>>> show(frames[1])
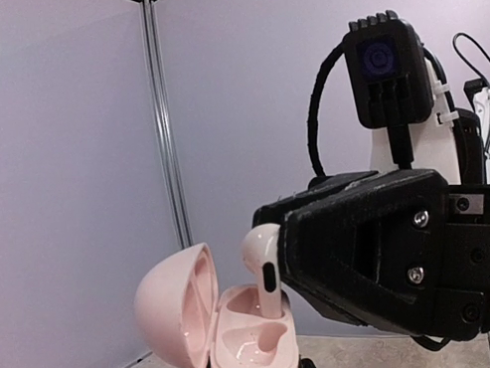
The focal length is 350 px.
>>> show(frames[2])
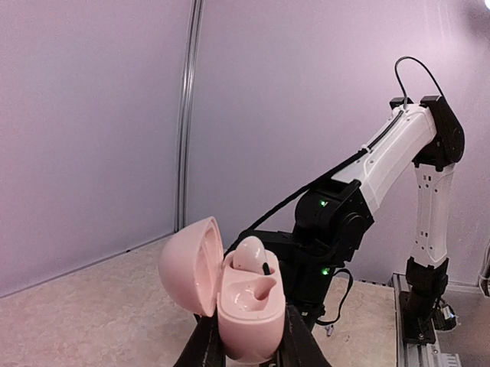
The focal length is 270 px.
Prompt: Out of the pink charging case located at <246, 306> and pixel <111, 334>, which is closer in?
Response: pink charging case located at <246, 306>

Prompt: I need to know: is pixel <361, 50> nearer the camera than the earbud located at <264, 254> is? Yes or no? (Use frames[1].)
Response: no

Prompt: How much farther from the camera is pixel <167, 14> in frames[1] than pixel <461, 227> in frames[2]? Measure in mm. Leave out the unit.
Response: 336

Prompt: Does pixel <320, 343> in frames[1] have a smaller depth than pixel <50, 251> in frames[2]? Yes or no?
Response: no

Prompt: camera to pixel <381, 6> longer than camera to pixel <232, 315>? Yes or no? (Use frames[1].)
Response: yes

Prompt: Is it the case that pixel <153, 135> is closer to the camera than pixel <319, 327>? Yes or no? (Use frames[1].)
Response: no

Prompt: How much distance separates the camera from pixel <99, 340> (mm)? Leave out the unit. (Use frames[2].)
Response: 356

